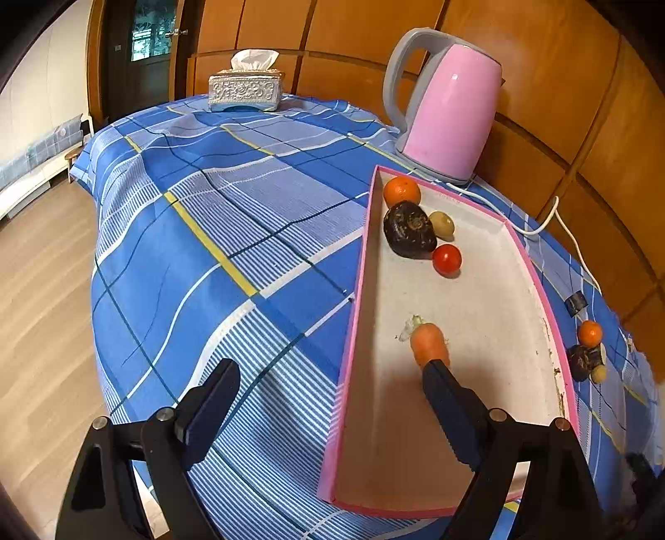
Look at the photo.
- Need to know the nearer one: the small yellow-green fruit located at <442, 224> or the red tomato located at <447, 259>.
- the red tomato
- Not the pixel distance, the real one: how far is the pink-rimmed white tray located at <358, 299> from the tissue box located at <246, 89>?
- ~0.567 m
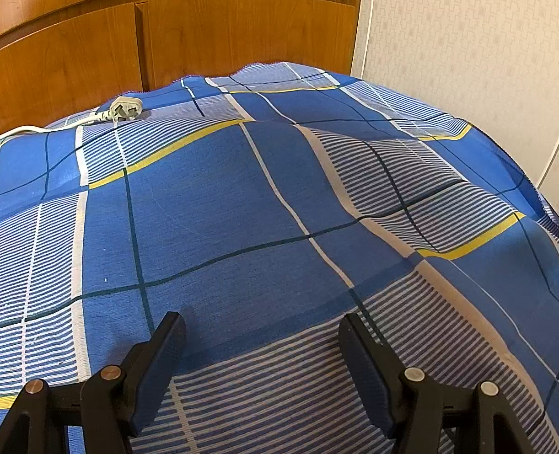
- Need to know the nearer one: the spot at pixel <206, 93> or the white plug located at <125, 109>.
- the white plug located at <125, 109>
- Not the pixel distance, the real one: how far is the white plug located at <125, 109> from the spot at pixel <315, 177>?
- ~0.217 m
